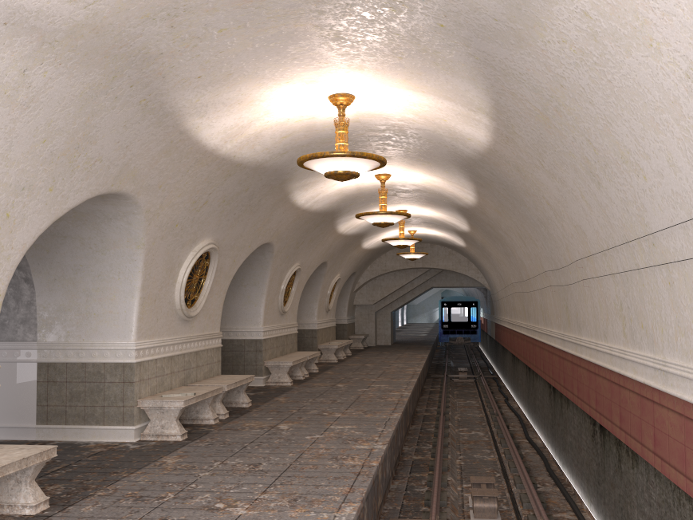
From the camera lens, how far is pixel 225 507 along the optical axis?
5852 mm

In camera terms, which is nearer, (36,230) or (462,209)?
(36,230)

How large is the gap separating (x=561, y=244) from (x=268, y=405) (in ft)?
18.6

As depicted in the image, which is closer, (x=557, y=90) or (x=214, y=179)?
(x=557, y=90)

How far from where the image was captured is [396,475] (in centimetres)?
1106

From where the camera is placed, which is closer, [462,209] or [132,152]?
[132,152]

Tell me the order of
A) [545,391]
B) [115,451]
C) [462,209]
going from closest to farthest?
[115,451] → [545,391] → [462,209]

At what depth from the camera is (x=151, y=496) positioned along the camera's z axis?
20.5 ft

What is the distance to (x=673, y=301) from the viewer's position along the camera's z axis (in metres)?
5.09

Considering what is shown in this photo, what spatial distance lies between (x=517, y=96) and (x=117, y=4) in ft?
10.5

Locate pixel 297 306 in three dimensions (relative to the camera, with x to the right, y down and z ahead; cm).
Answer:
(-125, 118, 1792)

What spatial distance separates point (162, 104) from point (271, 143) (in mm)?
2627

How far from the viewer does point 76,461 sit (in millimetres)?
7709

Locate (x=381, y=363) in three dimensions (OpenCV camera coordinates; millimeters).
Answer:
(1008, 2959, 20181)

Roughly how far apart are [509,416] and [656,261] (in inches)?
478

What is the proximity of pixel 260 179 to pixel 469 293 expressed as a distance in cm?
4347

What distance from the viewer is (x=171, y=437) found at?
8.82m

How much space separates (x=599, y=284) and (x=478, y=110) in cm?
227

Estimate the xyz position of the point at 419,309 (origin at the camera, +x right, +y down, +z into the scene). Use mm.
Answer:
(6641, 4558, 64373)

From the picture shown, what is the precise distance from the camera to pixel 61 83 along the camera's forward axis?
5463 millimetres

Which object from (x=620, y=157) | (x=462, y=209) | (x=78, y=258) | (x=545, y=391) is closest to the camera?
(x=620, y=157)

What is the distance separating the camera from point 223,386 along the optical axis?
10463 millimetres

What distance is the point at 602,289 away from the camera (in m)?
7.38
